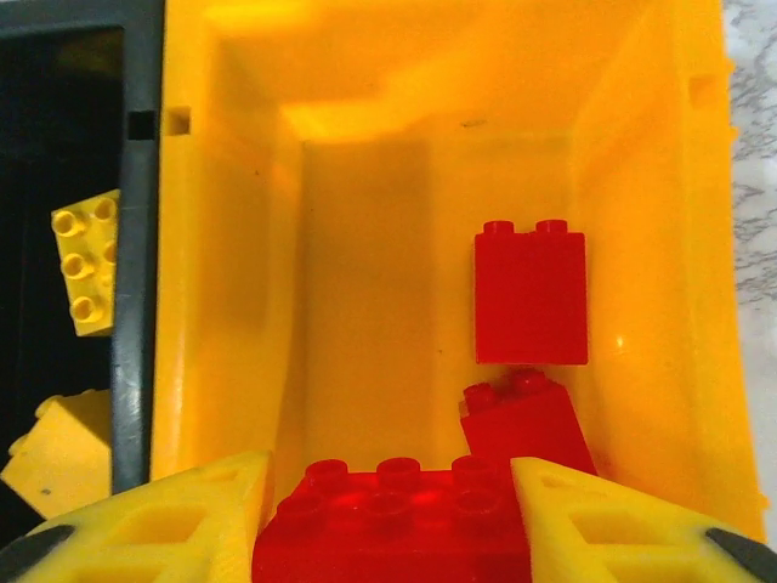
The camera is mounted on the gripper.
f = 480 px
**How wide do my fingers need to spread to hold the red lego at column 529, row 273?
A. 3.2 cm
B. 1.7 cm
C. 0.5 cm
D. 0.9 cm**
A

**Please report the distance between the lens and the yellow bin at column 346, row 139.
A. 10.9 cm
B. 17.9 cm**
B

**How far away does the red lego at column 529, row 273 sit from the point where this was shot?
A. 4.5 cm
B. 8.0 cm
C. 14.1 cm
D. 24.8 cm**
C

